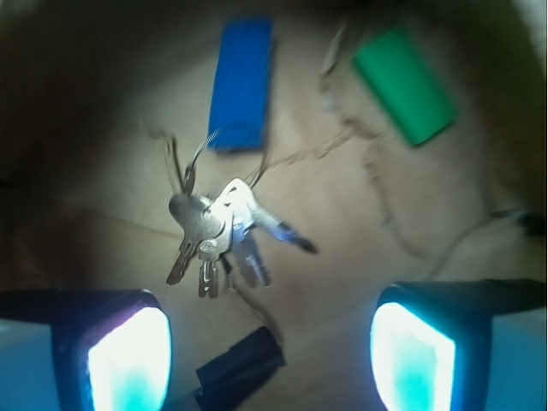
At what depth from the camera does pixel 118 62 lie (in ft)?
0.478

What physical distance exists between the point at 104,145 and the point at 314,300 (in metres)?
0.150

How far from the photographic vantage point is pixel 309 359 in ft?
0.525

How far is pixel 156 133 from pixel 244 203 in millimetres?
65

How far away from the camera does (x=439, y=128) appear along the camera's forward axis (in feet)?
0.483

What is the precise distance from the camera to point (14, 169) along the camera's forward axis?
146mm

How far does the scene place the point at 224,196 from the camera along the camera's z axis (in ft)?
0.521

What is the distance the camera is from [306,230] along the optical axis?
6.42 inches

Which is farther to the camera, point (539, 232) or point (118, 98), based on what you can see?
point (118, 98)

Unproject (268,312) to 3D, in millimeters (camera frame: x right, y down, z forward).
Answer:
(5, 58, 160)

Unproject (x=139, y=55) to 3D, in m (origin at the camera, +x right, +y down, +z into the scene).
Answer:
(-0.065, -0.084, 0.148)

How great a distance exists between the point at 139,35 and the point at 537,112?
0.643 feet

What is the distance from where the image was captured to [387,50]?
0.147m

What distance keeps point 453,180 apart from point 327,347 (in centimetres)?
12.2

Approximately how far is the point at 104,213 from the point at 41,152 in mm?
51

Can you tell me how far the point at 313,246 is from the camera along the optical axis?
163 millimetres

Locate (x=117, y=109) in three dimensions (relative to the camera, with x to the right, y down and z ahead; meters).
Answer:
(-0.082, -0.058, 0.158)

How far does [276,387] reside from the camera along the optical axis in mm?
159

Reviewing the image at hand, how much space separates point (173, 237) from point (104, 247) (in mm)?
40

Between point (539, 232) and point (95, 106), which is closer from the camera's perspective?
point (539, 232)
